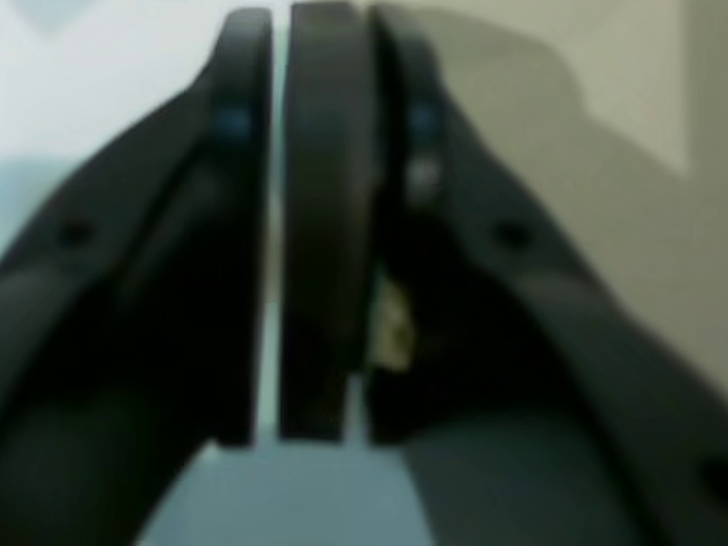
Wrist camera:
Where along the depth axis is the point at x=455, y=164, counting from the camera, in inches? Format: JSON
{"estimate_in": 3.8}
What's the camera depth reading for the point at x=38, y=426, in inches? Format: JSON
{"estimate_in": 2.8}
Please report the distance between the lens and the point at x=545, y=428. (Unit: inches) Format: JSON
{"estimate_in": 3.0}
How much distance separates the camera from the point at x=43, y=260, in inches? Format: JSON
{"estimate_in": 3.3}
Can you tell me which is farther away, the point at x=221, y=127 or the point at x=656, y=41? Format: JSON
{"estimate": "point at x=656, y=41"}
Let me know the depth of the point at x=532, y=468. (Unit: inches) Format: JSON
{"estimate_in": 3.1}
